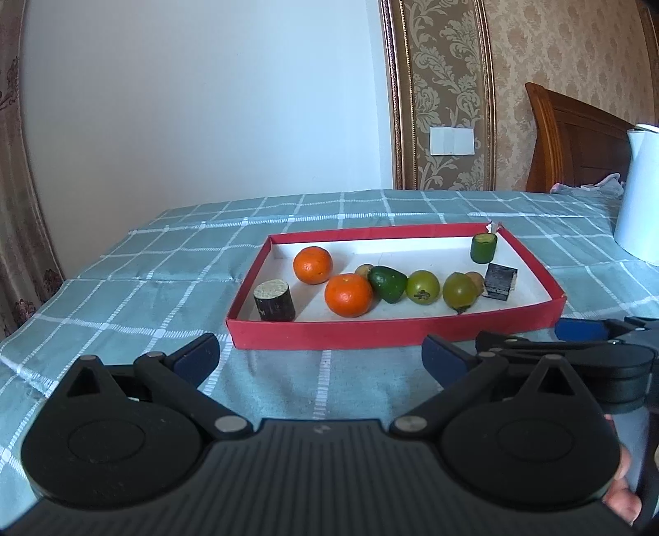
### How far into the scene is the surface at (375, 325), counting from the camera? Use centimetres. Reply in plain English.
Close to 23.2 centimeters.

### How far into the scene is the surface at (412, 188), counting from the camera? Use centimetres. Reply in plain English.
Close to 89.5 centimeters.

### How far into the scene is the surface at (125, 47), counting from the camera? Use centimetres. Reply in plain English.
Close to 63.6 centimeters.

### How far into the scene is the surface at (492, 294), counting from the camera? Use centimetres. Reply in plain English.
Close to 27.9 centimeters.

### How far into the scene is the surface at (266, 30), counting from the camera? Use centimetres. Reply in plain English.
Close to 71.1 centimeters.

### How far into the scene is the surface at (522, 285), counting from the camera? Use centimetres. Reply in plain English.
Close to 29.8 centimeters.

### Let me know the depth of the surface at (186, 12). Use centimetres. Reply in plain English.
63.6 centimeters or so.

